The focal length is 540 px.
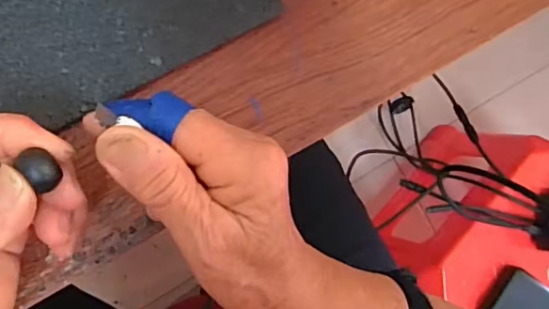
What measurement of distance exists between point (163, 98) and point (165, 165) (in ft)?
0.112

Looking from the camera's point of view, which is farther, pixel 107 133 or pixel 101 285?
pixel 101 285

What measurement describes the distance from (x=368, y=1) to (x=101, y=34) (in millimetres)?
163

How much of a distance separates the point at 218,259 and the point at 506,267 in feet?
1.654

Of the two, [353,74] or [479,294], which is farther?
[479,294]

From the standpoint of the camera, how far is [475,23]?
0.352 metres

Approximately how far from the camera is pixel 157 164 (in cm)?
20.7

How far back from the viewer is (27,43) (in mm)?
298

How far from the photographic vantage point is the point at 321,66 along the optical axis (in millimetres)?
334

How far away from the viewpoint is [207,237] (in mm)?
210

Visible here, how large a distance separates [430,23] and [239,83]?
129mm

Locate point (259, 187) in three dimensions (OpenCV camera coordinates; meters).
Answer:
(-0.006, 0.013, 0.216)

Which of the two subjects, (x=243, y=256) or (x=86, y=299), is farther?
(x=86, y=299)

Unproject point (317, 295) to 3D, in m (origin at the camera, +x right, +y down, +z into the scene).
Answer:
(0.020, 0.066, 0.250)

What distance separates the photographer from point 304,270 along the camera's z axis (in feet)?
0.797

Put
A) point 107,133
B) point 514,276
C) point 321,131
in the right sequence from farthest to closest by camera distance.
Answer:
point 514,276 > point 321,131 > point 107,133

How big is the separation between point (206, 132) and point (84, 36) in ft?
0.427

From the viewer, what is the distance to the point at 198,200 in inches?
8.40

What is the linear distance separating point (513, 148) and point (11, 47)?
57.7 centimetres

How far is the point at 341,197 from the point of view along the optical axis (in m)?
0.481

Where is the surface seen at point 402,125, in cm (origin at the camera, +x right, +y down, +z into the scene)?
(21.1, -4.8, 89.1)

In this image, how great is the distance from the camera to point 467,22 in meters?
0.351

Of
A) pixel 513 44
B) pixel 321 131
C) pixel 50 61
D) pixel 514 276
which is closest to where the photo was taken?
pixel 50 61
